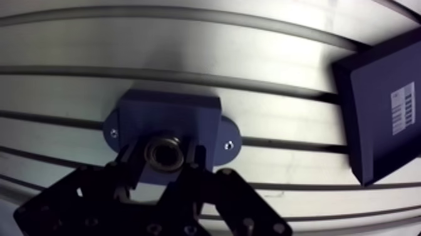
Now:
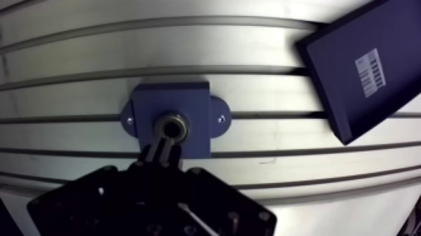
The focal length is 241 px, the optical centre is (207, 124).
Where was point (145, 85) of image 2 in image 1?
[138, 91]
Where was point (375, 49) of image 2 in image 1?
[412, 83]
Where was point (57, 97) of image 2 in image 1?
[31, 91]
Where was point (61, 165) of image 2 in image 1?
[32, 169]
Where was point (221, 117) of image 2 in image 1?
[229, 143]
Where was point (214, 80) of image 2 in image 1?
[227, 96]
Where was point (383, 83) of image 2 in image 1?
[412, 121]
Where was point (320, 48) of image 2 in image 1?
[364, 76]
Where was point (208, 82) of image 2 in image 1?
[219, 98]
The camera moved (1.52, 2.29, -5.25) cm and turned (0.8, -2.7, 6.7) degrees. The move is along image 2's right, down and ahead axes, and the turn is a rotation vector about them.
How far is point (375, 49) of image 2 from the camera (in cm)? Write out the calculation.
Same point in image 1: (412, 83)
Lens distortion: too large to triangulate
Depth by eye ≈ 21.7 cm
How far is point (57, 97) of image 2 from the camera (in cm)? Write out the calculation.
Same point in image 1: (31, 91)
Lens distortion: too large to triangulate
Depth by eye ≈ 24.7 cm
